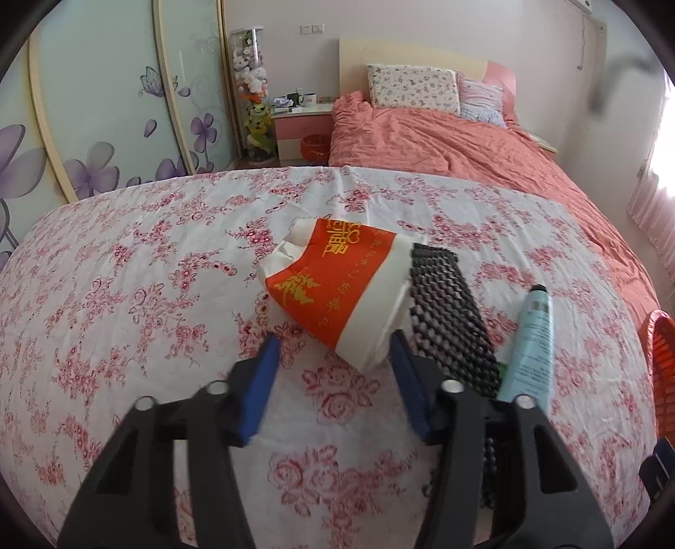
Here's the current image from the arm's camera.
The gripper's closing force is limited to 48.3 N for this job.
Question: Please report the distance between the lens and the crushed red-and-white paper cup at x=337, y=283. In millimeters, please. No need to be exact. Format: JSON
Answer: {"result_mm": 123}

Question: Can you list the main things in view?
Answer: I see a crumpled paper item, a dark textured strip and a tube on a floral cloth, with a bed, pillows, a bedside table and sliding doors behind.

Question: what depth is the floral tablecloth at x=126, y=295 at
In millimeters, please. No need to be exact. Format: JSON
Answer: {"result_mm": 162}

Question: From the camera, how far is the light blue tube at x=531, y=342? In millimeters, please. No need to be exact. Format: JSON
Answer: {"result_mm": 112}

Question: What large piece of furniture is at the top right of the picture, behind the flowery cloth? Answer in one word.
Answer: Bed

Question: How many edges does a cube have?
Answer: Twelve edges

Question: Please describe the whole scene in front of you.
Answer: My two gripper fingers reach over a surface covered in a white cloth with a red floral pattern, where a few small items are lying. Behind it is a bedroom with a made-up bed, a bedside table and sliding doors decorated with purple flowers. Light comes in from a curtained window on the right.

Question: Please determine how far apart the floral tablecloth at x=126, y=295 and the light blue tube at x=531, y=342 are. In millimeters, please. No need to be exact. Format: JSON
Answer: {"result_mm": 288}

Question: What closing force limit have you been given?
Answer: 48.3 N

